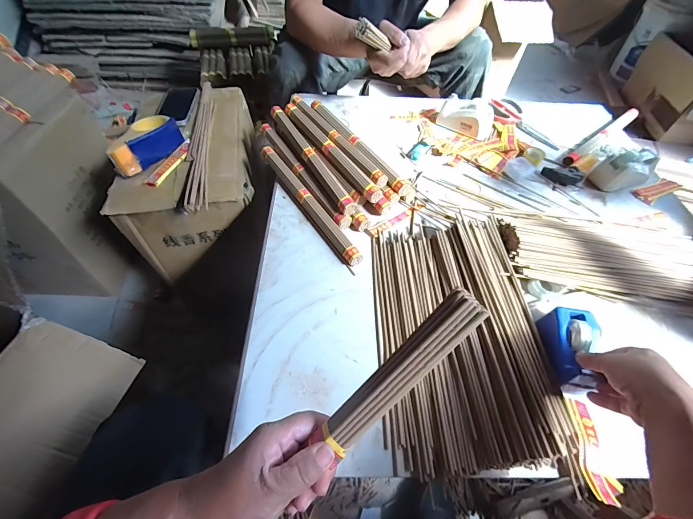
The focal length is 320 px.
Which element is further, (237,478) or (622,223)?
(622,223)

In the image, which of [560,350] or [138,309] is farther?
[138,309]

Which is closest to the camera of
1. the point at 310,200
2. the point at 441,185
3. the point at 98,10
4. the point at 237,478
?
the point at 237,478

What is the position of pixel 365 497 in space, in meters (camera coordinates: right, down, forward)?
(0.041, 0.507, 0.689)

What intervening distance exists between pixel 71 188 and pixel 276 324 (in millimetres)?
654

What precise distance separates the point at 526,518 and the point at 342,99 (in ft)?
3.34

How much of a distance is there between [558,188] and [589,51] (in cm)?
195.3

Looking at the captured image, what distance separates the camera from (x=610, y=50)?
181.1 centimetres

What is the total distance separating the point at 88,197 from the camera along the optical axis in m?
0.80

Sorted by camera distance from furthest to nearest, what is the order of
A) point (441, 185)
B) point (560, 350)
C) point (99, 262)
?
point (99, 262) > point (441, 185) > point (560, 350)

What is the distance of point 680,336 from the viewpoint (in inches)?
18.24

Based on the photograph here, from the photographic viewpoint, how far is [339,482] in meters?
0.70

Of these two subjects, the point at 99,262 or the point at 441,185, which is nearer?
the point at 441,185

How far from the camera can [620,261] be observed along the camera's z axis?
489mm

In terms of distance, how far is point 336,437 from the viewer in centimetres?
23.9

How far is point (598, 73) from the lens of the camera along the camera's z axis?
72.62 inches

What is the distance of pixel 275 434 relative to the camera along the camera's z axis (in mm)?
241

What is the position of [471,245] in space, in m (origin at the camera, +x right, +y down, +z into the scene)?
(0.187, -0.021, 0.486)

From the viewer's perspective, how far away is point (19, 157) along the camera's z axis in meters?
0.63

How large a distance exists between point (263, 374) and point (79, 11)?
1798 millimetres

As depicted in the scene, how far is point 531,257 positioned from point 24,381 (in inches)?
28.80

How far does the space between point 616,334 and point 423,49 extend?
0.66m

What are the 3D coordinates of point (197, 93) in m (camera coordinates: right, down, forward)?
(-0.371, -0.413, 0.806)
